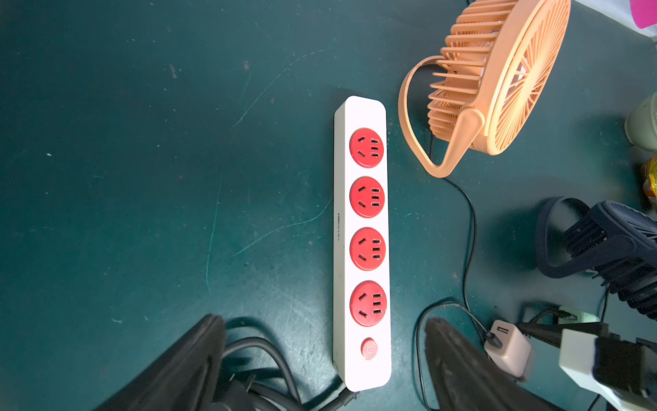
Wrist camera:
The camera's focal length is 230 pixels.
- In the picture, is moving to the orange desk fan from the centre a move towards or away from the left edge?
- Away from
- If you pull the orange desk fan toward the centre of the photo, on which side of it are you, right or left?
- Left
- If pixels are streamed from the bottom row upward, does the power strip arrive after the orange desk fan?
- No
